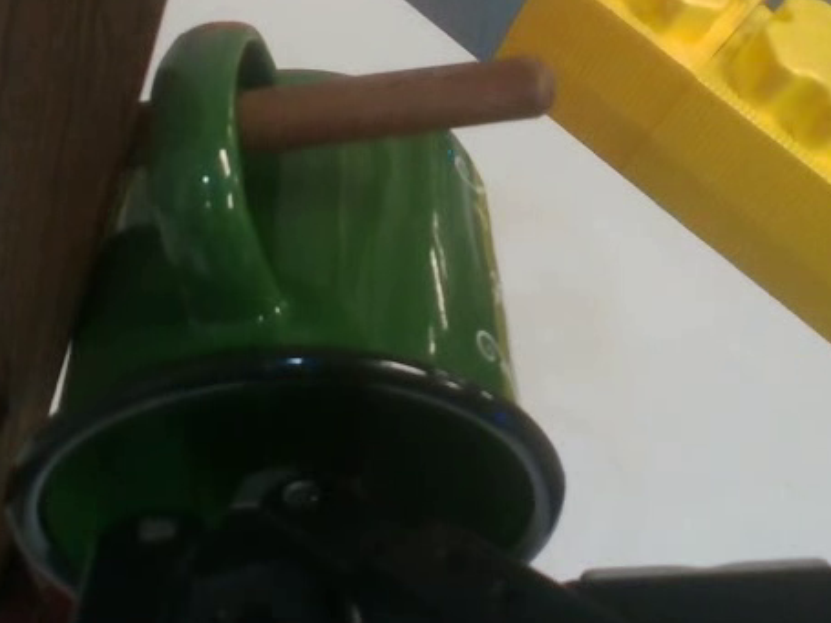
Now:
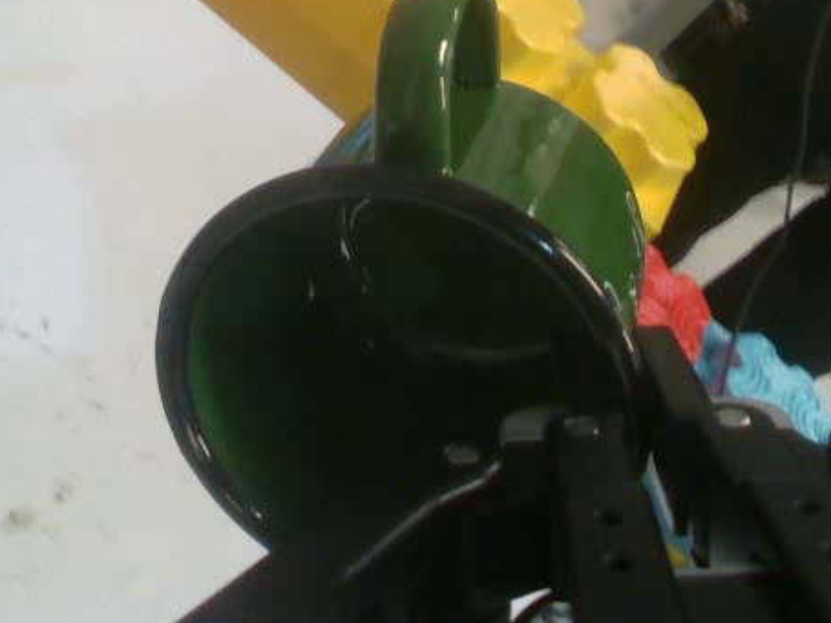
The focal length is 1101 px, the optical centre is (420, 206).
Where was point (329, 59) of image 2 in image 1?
[619, 136]
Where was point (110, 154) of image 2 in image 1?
hidden
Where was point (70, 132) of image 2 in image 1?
hidden
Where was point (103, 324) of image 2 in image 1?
hidden
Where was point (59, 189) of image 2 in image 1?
hidden
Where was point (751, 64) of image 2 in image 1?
out of view
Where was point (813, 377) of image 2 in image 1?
out of view
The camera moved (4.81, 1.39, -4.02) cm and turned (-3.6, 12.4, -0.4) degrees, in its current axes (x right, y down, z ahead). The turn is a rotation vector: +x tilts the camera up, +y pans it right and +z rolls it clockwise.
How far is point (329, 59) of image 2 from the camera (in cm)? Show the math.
Same point in image 1: (619, 136)
Lens distortion: small
With the camera's turn undone = (619, 136) rotated by (3.6, -12.4, 0.4) degrees = (380, 68)
Parallax in x = 380 − 329 = 51 px
Pixels from centre = 380 − 420 = -40 px
Depth = (focal length × move right − pixels from centre × move ahead) / parallax = (1101 × 4.81 − (-40) × (-4.02)) / 51 = (5295.81 − 160.8) / 51 = 5135.01 / 51 = 100.7 cm
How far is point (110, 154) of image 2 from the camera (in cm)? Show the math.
Same point in image 1: hidden, so can't triangulate
Depth by eye ≈ 56.5 cm
